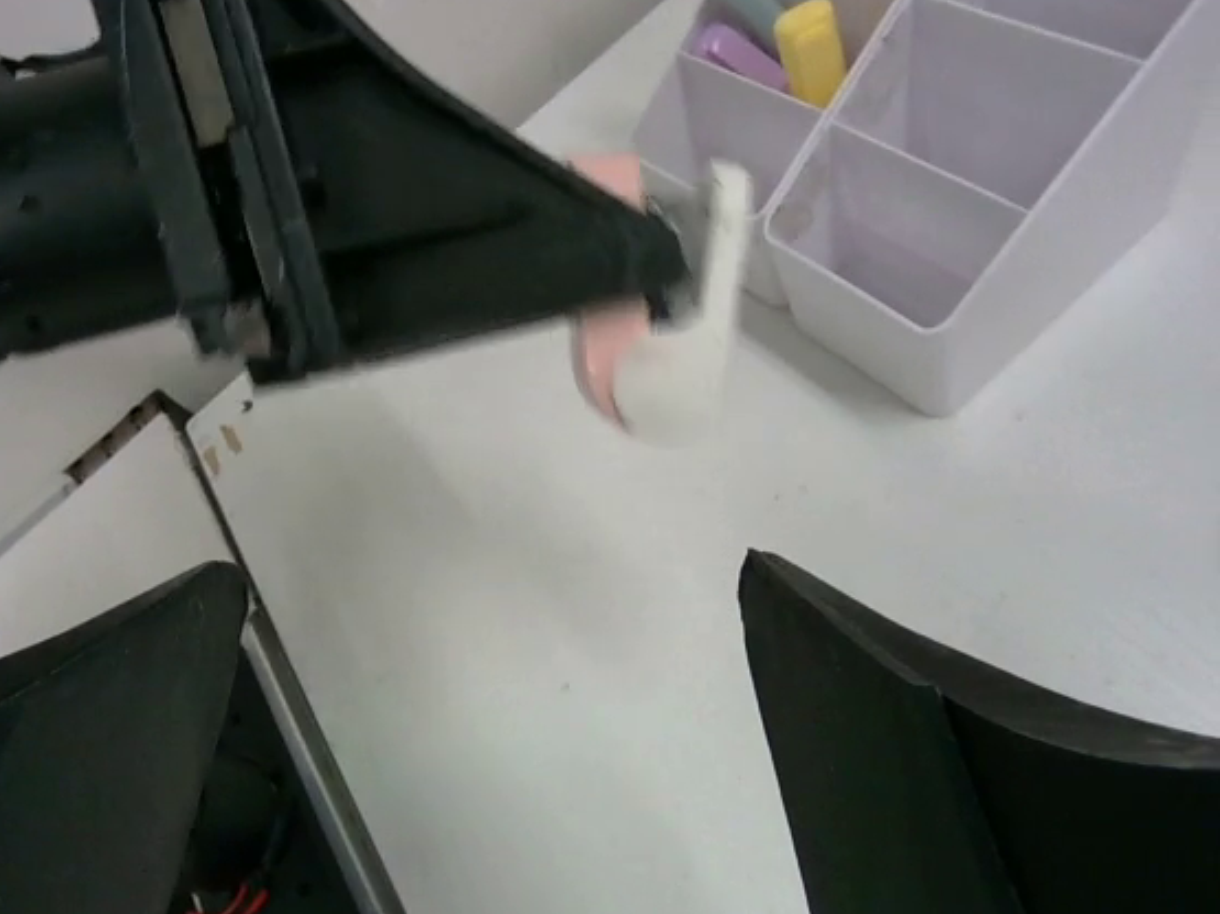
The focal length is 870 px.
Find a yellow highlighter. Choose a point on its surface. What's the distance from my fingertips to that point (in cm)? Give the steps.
Where the fingertips would meet: pixel (489, 577), depth: about 14.9 cm
Yellow highlighter: pixel (807, 29), depth: about 34.5 cm
Ahead = object depth - fingertip depth = 34.5 - 14.9 = 19.6 cm
Right of the fingertips: about 12.0 cm
Down from the fingertips: about -19.4 cm
Distance = sqrt(ahead^2 + right^2 + down^2) = sqrt(19.6^2 + 12.0^2 + (-19.4)^2) = 30.1 cm
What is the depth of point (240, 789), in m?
0.394
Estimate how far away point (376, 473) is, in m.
0.499
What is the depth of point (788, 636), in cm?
12.3
